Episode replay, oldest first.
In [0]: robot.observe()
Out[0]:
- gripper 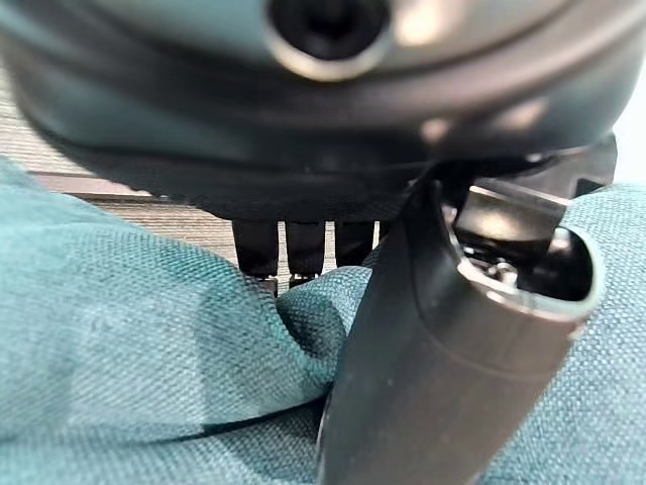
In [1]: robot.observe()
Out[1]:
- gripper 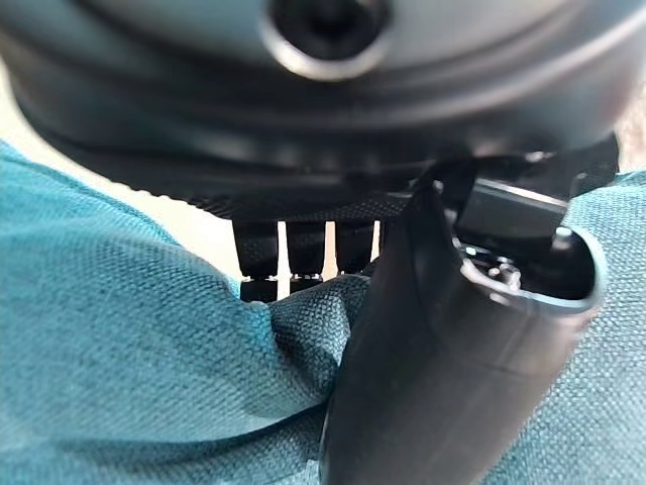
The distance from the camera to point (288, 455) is 7.9 centimeters.
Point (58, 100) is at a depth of 5.0 centimeters.
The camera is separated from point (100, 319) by 8.2 centimeters.
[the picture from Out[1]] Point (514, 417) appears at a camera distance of 6.7 centimeters.
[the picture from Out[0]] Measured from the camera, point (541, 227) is 6.1 centimeters away.
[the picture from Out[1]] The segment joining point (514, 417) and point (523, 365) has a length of 1.8 centimeters.
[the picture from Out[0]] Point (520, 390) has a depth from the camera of 5.8 centimeters.
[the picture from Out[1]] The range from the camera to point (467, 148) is 5.8 centimeters.
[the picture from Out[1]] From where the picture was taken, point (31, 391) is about 7.6 centimeters away.
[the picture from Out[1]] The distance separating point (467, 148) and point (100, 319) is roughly 9.9 centimeters.
